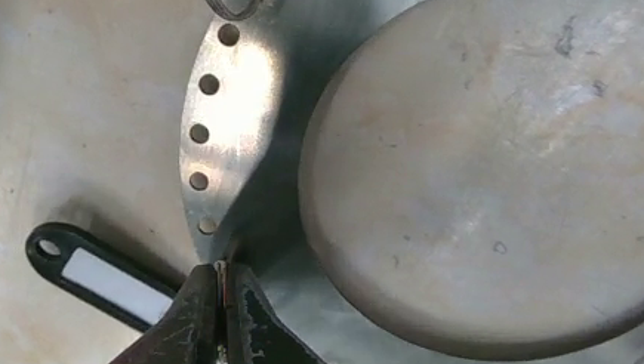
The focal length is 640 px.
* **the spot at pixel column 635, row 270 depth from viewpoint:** 14.6 cm
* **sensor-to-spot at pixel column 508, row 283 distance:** 15.1 cm
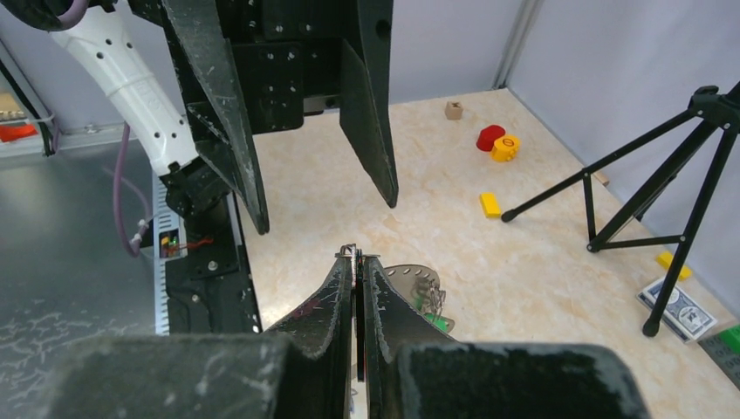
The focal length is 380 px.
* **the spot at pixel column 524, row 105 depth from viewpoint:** 94.7 cm
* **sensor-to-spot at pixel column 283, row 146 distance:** 75.3 cm
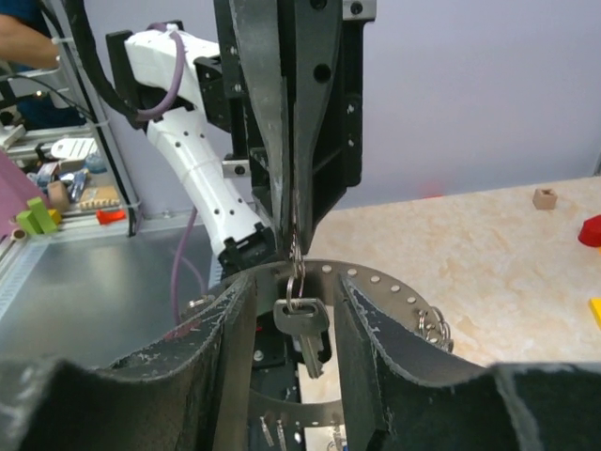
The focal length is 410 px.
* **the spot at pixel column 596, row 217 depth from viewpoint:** 67.4 cm
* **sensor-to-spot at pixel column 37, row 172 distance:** 111.0 cm
